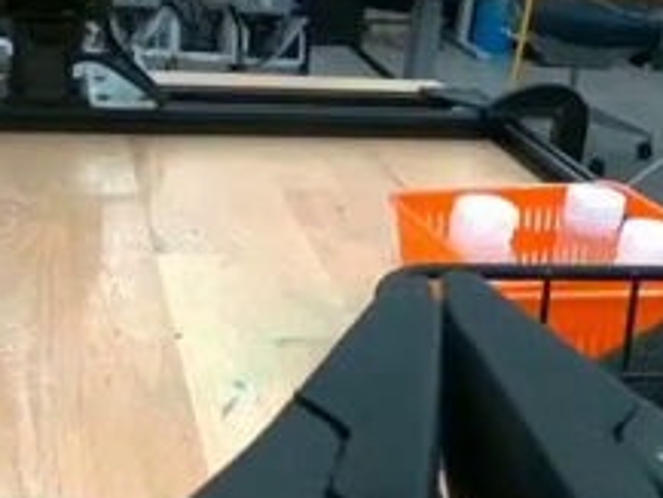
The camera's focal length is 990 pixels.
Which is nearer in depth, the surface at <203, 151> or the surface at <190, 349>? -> the surface at <190, 349>
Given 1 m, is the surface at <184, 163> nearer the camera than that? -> yes
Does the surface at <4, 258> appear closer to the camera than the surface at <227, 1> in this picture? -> yes
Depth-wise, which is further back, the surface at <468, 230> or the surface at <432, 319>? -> the surface at <468, 230>
